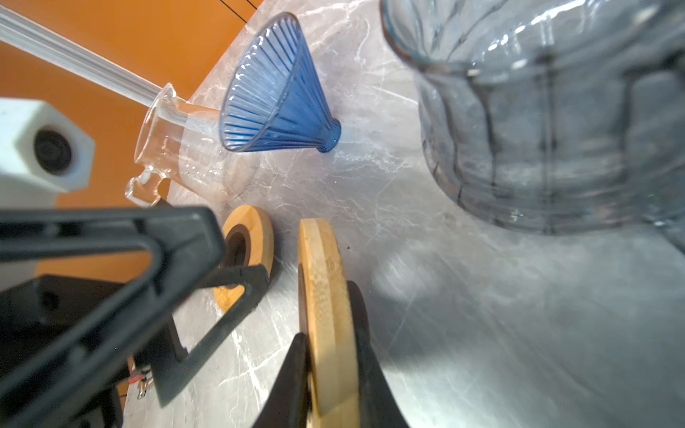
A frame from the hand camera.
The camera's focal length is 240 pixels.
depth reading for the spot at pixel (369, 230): 0.171 metres.
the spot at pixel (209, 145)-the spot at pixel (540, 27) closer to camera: The spot at pixel (540, 27).
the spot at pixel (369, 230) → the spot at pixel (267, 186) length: 0.154 metres.
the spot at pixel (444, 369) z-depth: 0.123 metres.
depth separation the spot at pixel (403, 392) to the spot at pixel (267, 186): 0.146 metres.
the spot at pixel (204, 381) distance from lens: 0.277 metres.
